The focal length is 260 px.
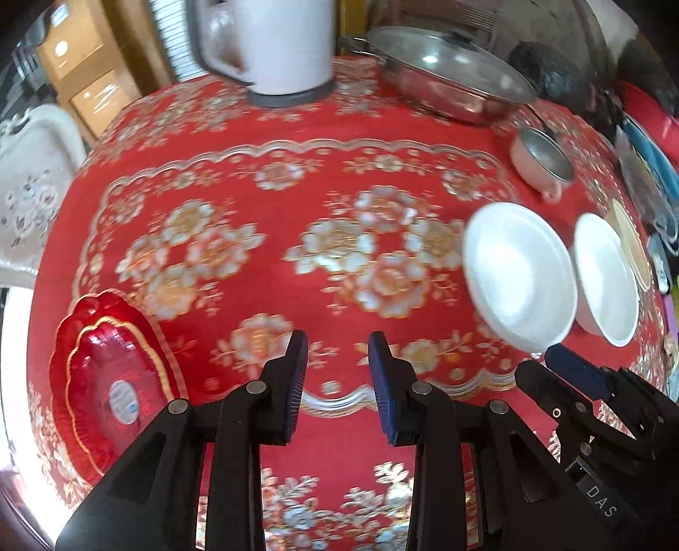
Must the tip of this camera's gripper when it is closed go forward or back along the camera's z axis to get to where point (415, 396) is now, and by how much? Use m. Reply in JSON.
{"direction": "back", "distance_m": 0.057}

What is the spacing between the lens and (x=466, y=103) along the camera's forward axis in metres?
0.247

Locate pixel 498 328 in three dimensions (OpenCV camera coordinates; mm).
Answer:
(115, 36, 158)

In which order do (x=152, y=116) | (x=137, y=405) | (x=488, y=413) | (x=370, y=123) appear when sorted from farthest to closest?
(x=152, y=116) → (x=370, y=123) → (x=137, y=405) → (x=488, y=413)

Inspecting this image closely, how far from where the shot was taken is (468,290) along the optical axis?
212 mm

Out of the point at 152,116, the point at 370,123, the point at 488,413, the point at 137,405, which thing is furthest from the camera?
the point at 152,116

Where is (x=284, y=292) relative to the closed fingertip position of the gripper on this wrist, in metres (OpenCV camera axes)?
(-0.042, -0.022, 0.081)

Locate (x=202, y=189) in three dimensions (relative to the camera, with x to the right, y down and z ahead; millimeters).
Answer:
(-148, -97, 251)

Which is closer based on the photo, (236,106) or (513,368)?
(513,368)

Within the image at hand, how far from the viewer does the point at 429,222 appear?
0.776 feet

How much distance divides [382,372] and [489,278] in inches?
7.01

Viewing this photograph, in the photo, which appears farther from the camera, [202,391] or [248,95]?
[248,95]

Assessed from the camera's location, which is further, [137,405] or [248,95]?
[248,95]

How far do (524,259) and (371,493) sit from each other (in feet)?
0.837

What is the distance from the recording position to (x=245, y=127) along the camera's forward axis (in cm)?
28.7

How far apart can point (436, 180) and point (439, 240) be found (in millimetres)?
77

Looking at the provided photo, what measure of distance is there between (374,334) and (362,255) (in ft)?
0.382

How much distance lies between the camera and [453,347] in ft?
0.643

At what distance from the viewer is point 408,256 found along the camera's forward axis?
0.223 metres

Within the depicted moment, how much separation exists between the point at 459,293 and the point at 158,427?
0.743 feet

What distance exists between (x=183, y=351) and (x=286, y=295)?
104 mm

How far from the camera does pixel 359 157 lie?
0.265 meters

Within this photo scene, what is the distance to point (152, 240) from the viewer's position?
0.750 feet

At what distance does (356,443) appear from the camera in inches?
6.69

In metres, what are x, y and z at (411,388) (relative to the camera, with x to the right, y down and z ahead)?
(0.024, 0.036, 0.077)

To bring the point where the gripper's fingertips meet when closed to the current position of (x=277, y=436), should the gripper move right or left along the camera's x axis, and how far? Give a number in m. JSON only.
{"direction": "left", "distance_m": 0.017}

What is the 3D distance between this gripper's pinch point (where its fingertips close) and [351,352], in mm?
69
